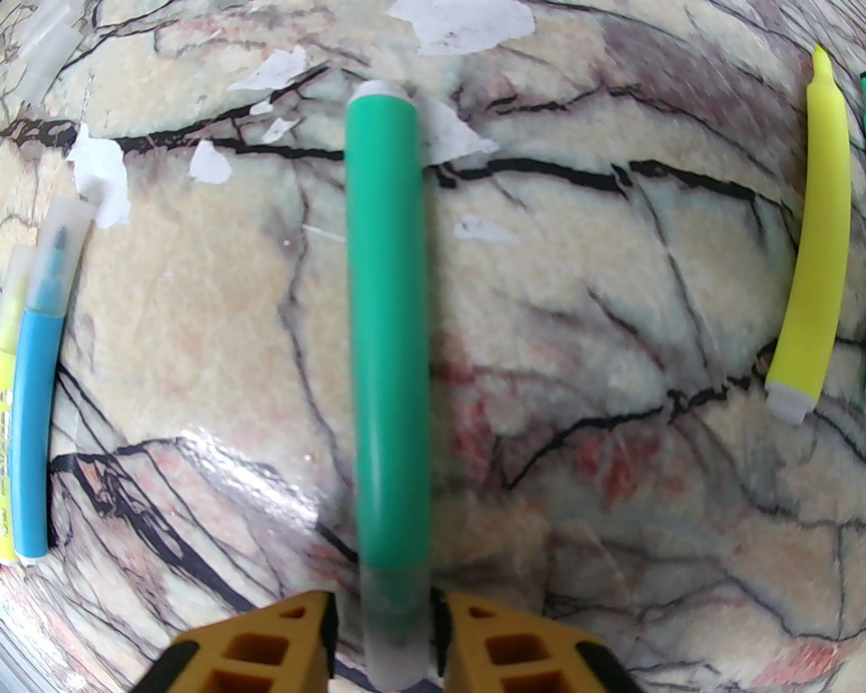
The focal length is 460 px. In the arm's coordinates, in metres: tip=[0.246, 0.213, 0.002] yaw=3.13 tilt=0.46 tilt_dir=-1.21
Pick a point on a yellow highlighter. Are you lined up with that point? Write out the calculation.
Yellow highlighter: pixel (16, 277)
Going straight down, the gripper lands at: (400, 576)
Error right in the picture ≈ -0.125 m
Error up in the picture ≈ 0.073 m
Picture right, in the arm's axes = (cos(yaw), sin(yaw)) = (cos(3.13), sin(3.13)) = (-1.000, 0.012)
Picture up, in the arm's axes = (-sin(yaw), cos(yaw)) = (-0.012, -1.000)
Move = error right * picture right + error up * picture up = -0.125 * (-1.000, 0.012) + 0.073 * (-0.012, -1.000) = (0.124, -0.074) m
Goal = tip + move = (0.246, 0.213) + (0.124, -0.074) = (0.370, 0.139) m
Length of the move = sqrt(0.124^2 + (-0.074)^2) = 0.144 m
Lined up (within 0.02 m)? 0.144 >= 0.02, so no
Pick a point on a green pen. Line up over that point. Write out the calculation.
Green pen: pixel (383, 143)
Going straight down, the gripper lands at: (400, 576)
Error right in the picture ≈ -0.002 m
Error up in the picture ≈ 0.090 m
Picture right, in the arm's axes = (cos(yaw), sin(yaw)) = (cos(3.13), sin(3.13)) = (-1.000, 0.012)
Picture up, in the arm's axes = (-sin(yaw), cos(yaw)) = (-0.012, -1.000)
Move = error right * picture right + error up * picture up = -0.002 * (-1.000, 0.012) + 0.090 * (-0.012, -1.000) = (0.001, -0.090) m
Goal = tip + move = (0.246, 0.213) + (0.001, -0.090) = (0.247, 0.123) m
Length of the move = sqrt(0.001^2 + (-0.090)^2) = 0.090 m
Lined up before the move (within 0.02 m)? 0.090 >= 0.02, so no
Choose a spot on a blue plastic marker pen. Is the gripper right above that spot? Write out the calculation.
Blue plastic marker pen: pixel (67, 222)
Going straight down, the gripper lands at: (400, 576)
Error right in the picture ≈ -0.098 m
Error up in the picture ≈ 0.087 m
Picture right, in the arm's axes = (cos(yaw), sin(yaw)) = (cos(3.13), sin(3.13)) = (-1.000, 0.012)
Picture up, in the arm's axes = (-sin(yaw), cos(yaw)) = (-0.012, -1.000)
Move = error right * picture right + error up * picture up = -0.098 * (-1.000, 0.012) + 0.087 * (-0.012, -1.000) = (0.097, -0.088) m
Goal = tip + move = (0.246, 0.213) + (0.097, -0.088) = (0.343, 0.125) m
Length of the move = sqrt(0.097^2 + (-0.088)^2) = 0.131 m
Lined up (within 0.02 m)? 0.131 >= 0.02, so no
